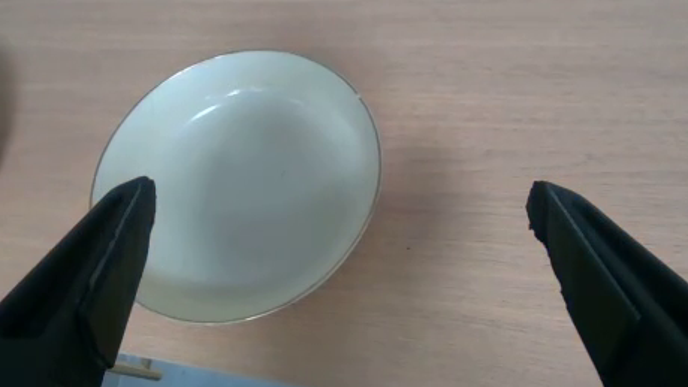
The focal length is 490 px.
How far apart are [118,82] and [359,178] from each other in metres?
0.177

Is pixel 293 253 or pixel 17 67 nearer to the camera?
pixel 293 253

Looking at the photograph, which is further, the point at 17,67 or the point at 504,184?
the point at 17,67

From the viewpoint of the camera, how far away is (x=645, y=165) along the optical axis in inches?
8.66

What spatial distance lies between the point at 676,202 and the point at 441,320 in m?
0.109

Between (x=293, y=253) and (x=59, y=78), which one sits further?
(x=59, y=78)

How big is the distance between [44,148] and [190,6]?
135 millimetres

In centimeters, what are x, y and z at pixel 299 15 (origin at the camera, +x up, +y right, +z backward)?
(11.1, -2.8, -30.5)

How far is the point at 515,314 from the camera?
0.198 metres

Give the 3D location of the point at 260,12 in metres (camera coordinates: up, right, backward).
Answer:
(0.117, -0.054, -0.313)

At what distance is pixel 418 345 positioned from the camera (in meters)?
0.197

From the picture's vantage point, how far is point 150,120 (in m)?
0.258

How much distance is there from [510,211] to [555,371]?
6.8 cm

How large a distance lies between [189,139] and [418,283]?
14.7 centimetres

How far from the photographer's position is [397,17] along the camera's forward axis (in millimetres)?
289

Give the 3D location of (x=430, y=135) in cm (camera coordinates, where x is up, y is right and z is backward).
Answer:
(2.9, 4.2, -24.5)

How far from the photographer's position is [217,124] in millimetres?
269

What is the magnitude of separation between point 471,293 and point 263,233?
98mm

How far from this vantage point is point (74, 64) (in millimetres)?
322

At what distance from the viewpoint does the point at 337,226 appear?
0.228 m

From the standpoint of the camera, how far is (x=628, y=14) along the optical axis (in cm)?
26.3
